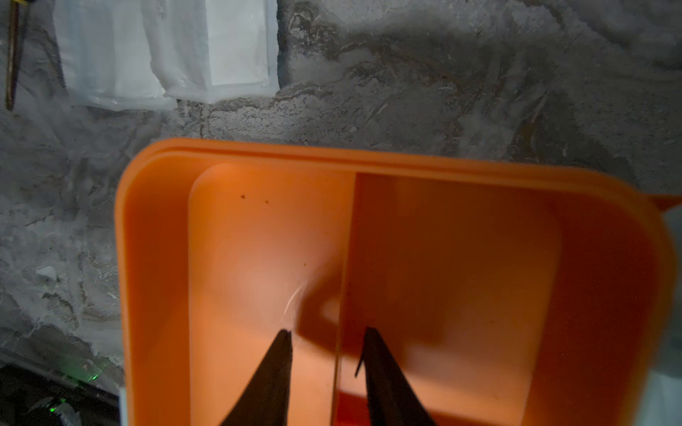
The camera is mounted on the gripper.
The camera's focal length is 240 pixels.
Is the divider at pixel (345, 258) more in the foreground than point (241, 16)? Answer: Yes
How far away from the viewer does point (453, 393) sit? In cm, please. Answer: Point (453, 393) sits about 9.5 cm away.
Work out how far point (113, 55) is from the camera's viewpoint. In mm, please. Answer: That's 214 mm.
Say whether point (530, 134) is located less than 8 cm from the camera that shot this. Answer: No
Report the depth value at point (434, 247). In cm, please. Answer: Looks like 9.0 cm.
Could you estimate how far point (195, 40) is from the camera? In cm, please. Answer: 20.2 cm.
